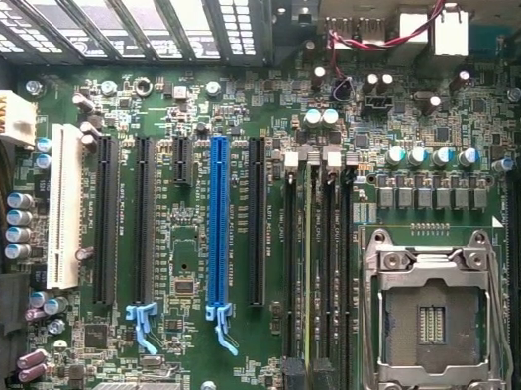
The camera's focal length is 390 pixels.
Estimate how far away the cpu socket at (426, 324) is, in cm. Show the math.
Physical span: about 7.0 cm
Edge pixels: (377, 324), (502, 324)
Span in the image = 502 - 377 = 125 px
Distance = focal length * physical span / span in the image = 390 * 7.0 / 125 = 21.8 cm
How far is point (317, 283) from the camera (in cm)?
21.4
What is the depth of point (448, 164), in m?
0.219
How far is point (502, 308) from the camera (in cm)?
21.5
